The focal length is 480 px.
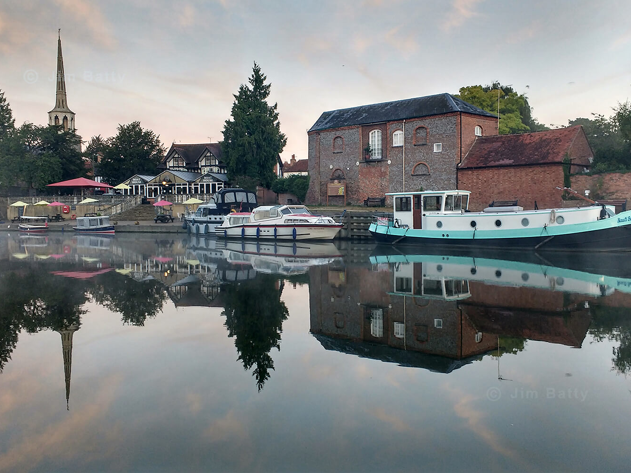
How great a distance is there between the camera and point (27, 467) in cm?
420

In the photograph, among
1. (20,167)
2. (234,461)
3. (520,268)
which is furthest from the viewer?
(20,167)

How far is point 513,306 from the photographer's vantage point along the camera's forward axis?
1024cm

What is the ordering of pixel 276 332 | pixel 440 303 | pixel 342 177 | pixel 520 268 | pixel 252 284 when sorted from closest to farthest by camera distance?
pixel 276 332 → pixel 440 303 → pixel 252 284 → pixel 520 268 → pixel 342 177

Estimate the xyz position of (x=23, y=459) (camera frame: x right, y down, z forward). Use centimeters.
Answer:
(-267, 204, 434)

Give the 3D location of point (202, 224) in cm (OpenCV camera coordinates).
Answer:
(-799, -82, 3378)

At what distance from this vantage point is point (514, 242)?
22.0m

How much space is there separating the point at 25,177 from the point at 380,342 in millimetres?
52667

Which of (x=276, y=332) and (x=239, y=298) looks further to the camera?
(x=239, y=298)

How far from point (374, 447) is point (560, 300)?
8015 millimetres

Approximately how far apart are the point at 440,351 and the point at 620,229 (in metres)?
16.7

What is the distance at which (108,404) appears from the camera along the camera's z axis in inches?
218

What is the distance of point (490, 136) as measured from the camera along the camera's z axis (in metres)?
35.7

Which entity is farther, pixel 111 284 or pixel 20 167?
pixel 20 167

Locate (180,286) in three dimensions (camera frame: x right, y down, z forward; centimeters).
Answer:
(-384, 142, 1355)

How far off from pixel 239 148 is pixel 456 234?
1036 inches

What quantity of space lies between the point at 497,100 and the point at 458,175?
16365mm

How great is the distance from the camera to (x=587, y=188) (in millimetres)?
30272

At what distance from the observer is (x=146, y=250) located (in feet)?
79.6

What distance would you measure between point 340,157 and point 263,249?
17998mm

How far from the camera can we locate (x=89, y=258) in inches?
797

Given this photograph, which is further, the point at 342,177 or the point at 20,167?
the point at 20,167

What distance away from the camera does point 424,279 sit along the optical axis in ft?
46.1
